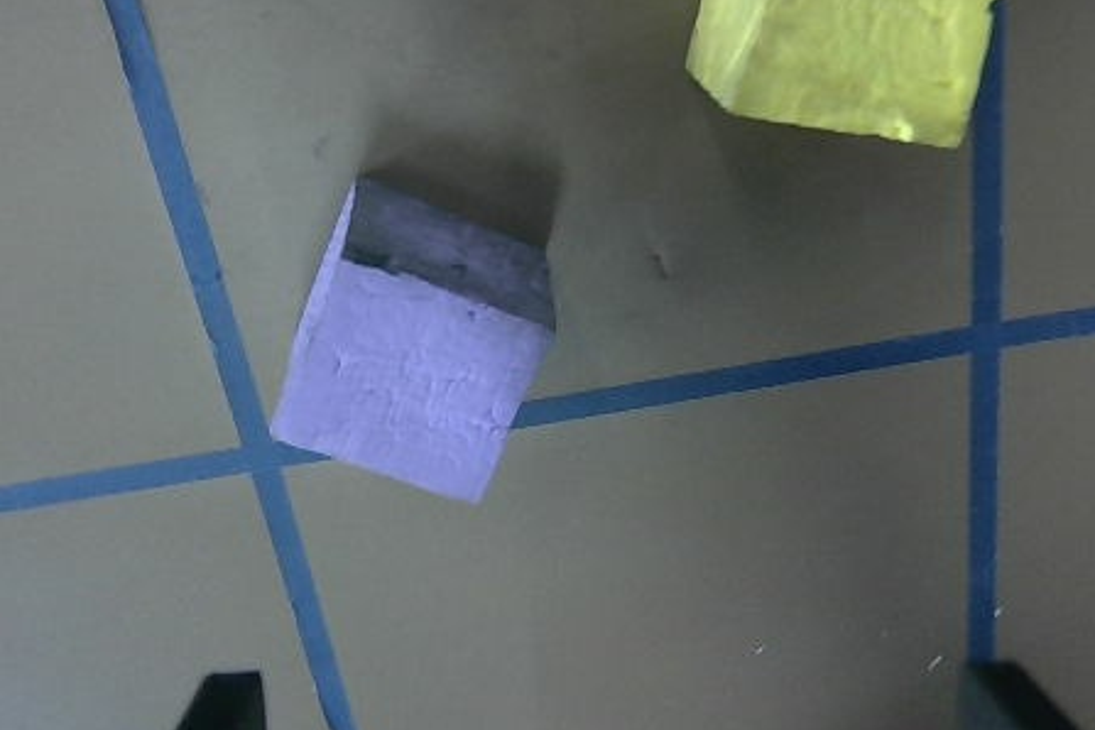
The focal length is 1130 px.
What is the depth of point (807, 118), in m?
0.273
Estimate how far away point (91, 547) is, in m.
0.382
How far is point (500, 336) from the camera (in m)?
0.292
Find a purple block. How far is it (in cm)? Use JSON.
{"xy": [417, 366], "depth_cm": 29.6}
